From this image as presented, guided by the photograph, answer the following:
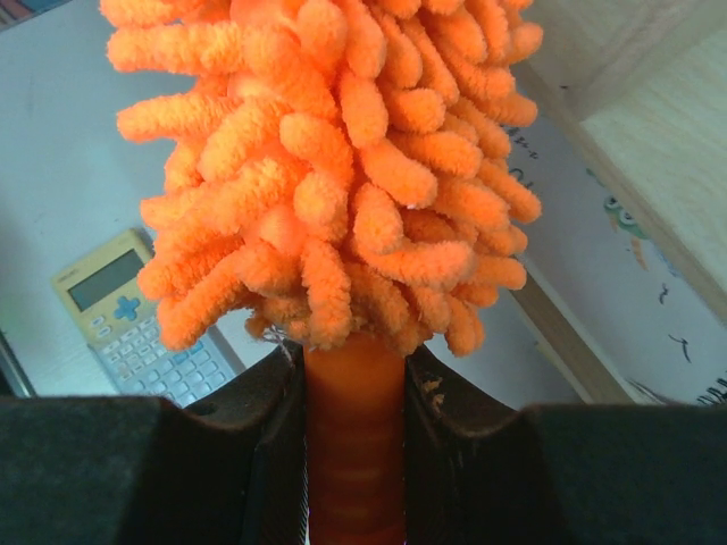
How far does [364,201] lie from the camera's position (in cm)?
8.2

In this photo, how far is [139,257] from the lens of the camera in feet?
1.214

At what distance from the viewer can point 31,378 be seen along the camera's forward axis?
1.156ft

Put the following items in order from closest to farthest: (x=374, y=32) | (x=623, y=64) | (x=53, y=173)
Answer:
(x=374, y=32), (x=623, y=64), (x=53, y=173)

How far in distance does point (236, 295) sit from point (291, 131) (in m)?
0.031

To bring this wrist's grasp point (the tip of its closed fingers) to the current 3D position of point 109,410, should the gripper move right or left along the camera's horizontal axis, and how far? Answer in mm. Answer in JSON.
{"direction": "left", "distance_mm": 18}

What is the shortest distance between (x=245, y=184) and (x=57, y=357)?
1.208 feet

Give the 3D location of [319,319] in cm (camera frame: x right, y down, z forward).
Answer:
(-0.8, 0.8, 8.0)

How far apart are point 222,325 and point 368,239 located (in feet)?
1.051

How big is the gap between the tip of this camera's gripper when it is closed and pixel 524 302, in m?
0.158

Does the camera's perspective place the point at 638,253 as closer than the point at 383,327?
No

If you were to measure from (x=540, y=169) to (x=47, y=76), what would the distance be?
0.446 metres

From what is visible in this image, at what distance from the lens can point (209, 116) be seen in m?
0.081

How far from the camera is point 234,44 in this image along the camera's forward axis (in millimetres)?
75

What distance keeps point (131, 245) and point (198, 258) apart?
332 millimetres

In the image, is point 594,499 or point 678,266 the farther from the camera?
point 678,266

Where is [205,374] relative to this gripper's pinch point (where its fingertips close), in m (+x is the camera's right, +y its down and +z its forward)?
(-0.121, 0.058, 0.201)

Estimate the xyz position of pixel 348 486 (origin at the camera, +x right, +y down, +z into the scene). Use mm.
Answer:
(-3, 47, 101)

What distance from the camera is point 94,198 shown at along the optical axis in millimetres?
392

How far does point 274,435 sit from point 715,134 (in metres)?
0.183

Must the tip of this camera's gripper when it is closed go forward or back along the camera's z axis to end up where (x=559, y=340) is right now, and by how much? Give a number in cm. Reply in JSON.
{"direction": "forward", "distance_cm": 11.6}

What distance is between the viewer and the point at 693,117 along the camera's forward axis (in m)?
0.160

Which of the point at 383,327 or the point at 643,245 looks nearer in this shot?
the point at 383,327

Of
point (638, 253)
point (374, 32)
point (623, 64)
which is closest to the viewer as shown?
point (374, 32)

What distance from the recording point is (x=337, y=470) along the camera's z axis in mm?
101

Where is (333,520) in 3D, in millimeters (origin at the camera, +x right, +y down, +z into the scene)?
(-7, 56, 103)

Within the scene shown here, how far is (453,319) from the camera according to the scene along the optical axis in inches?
4.04
